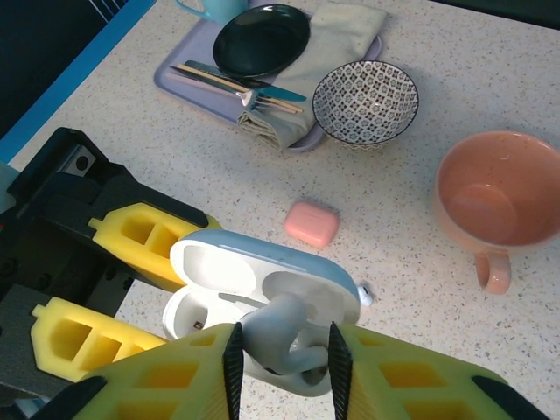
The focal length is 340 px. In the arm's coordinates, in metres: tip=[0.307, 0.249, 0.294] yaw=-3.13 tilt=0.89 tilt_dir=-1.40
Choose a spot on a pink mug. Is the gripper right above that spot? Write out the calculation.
Pink mug: at (490, 192)
Where the gripper would land: (286, 340)
Gap right in the image ≈ 0.176 m
Gap up in the image ≈ 0.163 m
Image right, in the arm's axes = (cos(yaw), sin(yaw)) = (cos(-3.13), sin(-3.13)) = (-1.000, -0.012)
Image up, in the arm's axes = (-sin(yaw), cos(yaw)) = (0.012, -1.000)
Move = gap right × image right + gap up × image up = 0.176 × (-1.000, -0.012) + 0.163 × (0.012, -1.000) = (-0.174, -0.165) m
New position = tip + move = (0.307, 0.249) + (-0.174, -0.165) = (0.133, 0.084) m
Distance to move = √((-0.174)² + (-0.165)²) = 0.240 m
Lined up (within 0.02 m)? 0.240 ≥ 0.02, so no
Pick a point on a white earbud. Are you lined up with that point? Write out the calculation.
White earbud: at (282, 325)
Where the gripper would land: (286, 340)
Gap right in the image ≈ -0.001 m
Gap up in the image ≈ 0.004 m
Image right, in the arm's axes = (cos(yaw), sin(yaw)) = (cos(-3.13), sin(-3.13)) = (-1.000, -0.012)
Image up, in the arm's axes = (-sin(yaw), cos(yaw)) = (0.012, -1.000)
Move = gap right × image right + gap up × image up = -0.001 × (-1.000, -0.012) + 0.004 × (0.012, -1.000) = (0.001, -0.004) m
New position = tip + move = (0.307, 0.249) + (0.001, -0.004) = (0.308, 0.245) m
Distance to move = √(0.001² + (-0.004)²) = 0.004 m
Lined up (within 0.02 m)? 0.004 < 0.02, so yes
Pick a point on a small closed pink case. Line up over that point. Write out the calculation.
Small closed pink case: at (311, 223)
Where the gripper would land: (286, 340)
Gap right in the image ≈ -0.019 m (measured parallel to the ground, though from here the point appears right of the landing spot)
Gap up in the image ≈ 0.140 m
Image right, in the arm's axes = (cos(yaw), sin(yaw)) = (cos(-3.13), sin(-3.13)) = (-1.000, -0.012)
Image up, in the arm's axes = (-sin(yaw), cos(yaw)) = (0.012, -1.000)
Move = gap right × image right + gap up × image up = -0.019 × (-1.000, -0.012) + 0.140 × (0.012, -1.000) = (0.021, -0.140) m
New position = tip + move = (0.307, 0.249) + (0.021, -0.140) = (0.328, 0.109) m
Distance to move = √(0.021² + (-0.140)²) = 0.142 m
Lined up already (within 0.02 m)? 0.142 ≥ 0.02, so no
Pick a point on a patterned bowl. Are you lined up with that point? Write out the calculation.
Patterned bowl: at (365, 101)
Where the gripper would land: (286, 340)
Gap right in the image ≈ 0.056 m
Gap up in the image ≈ 0.300 m
Image right, in the arm's axes = (cos(yaw), sin(yaw)) = (cos(-3.13), sin(-3.13)) = (-1.000, -0.012)
Image up, in the arm's axes = (-sin(yaw), cos(yaw)) = (0.012, -1.000)
Move = gap right × image right + gap up × image up = 0.056 × (-1.000, -0.012) + 0.300 × (0.012, -1.000) = (-0.052, -0.301) m
New position = tip + move = (0.307, 0.249) + (-0.052, -0.301) = (0.255, -0.052) m
Distance to move = √((-0.052)² + (-0.301)²) = 0.305 m
Lined up (within 0.02 m)? 0.305 ≥ 0.02, so no
